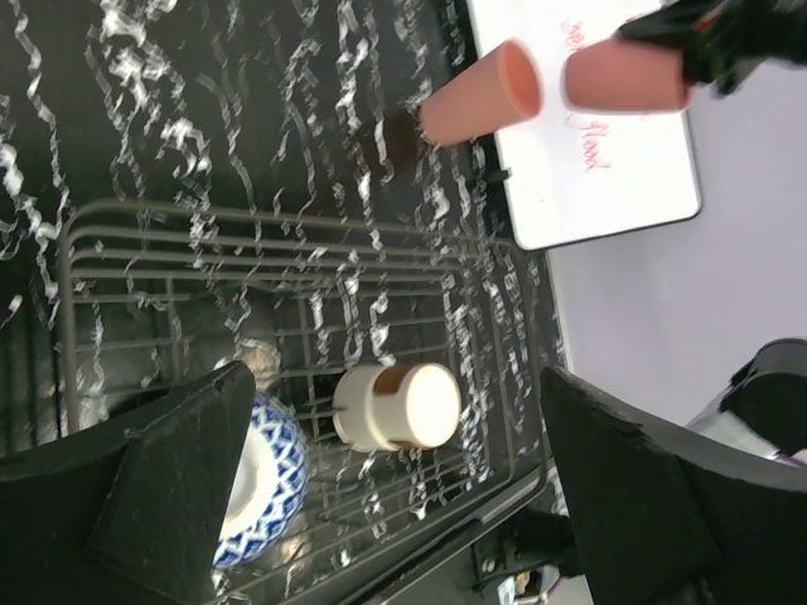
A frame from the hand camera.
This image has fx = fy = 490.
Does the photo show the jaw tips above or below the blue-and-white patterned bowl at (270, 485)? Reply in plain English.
In the photo, the jaw tips are above the blue-and-white patterned bowl at (270, 485).
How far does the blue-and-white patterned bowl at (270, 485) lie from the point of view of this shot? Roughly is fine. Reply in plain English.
285 mm from the camera.
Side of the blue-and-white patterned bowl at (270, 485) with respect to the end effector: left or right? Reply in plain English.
Easy: left.
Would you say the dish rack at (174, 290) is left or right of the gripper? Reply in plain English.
For the dish rack at (174, 290), it's left.
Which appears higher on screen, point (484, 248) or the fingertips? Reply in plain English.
Point (484, 248) is higher in the camera image.
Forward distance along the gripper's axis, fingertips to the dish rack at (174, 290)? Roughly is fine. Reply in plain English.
Approx. 163 mm.
